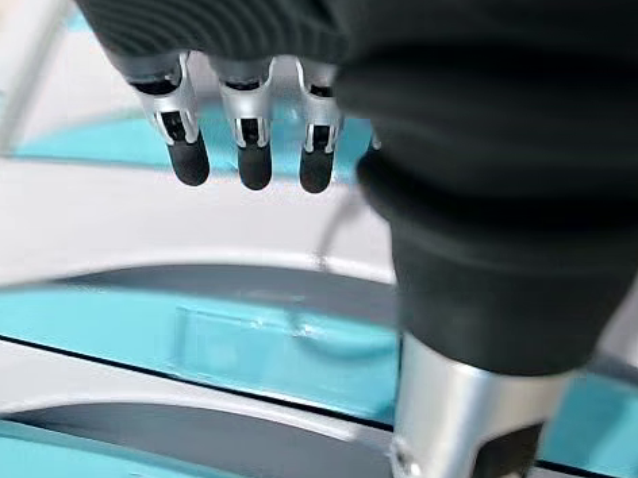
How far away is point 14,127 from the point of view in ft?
0.939

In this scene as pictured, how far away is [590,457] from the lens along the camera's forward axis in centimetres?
13.2

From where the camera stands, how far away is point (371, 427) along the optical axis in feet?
0.467

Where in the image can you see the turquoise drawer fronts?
[258, 339]

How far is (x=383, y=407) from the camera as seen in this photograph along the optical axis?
0.144 m

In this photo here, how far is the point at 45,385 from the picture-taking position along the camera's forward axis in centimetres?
17.6
